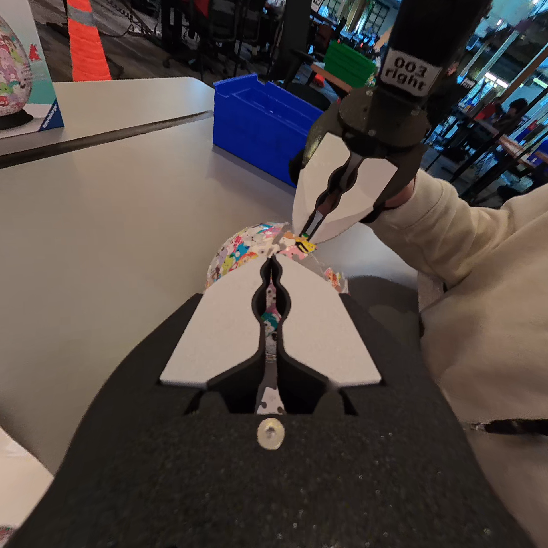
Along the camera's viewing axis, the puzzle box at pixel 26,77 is 28.7 cm out.
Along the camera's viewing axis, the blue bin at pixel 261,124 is 41.9 cm out.
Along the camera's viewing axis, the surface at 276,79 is 177.7 cm out.
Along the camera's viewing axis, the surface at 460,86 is 302.8 cm out.
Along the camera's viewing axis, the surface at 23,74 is 28.4 cm out.
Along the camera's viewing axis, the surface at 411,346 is 33.7 cm out.
